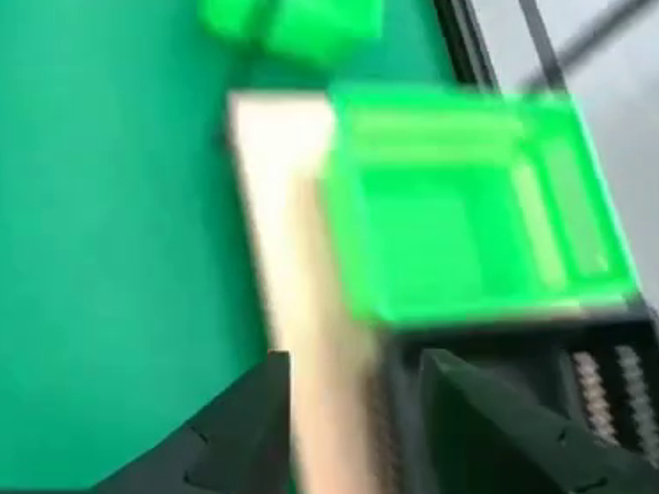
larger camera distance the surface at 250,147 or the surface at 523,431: surface at 250,147
